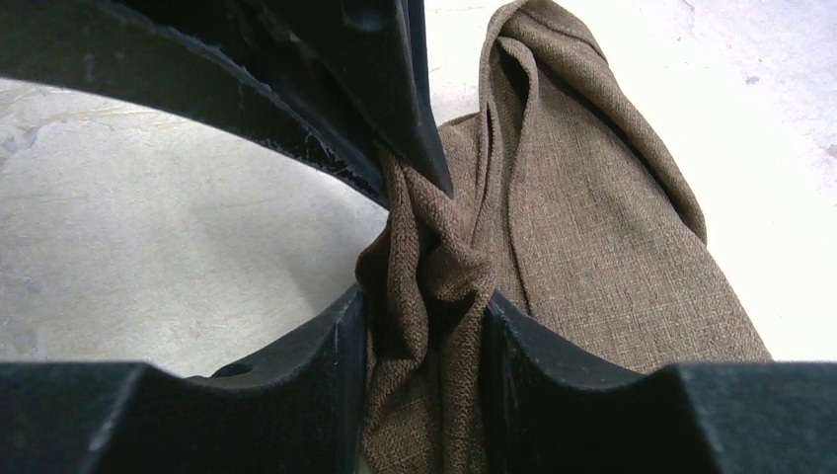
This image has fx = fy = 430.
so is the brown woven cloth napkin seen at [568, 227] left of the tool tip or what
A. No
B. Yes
A
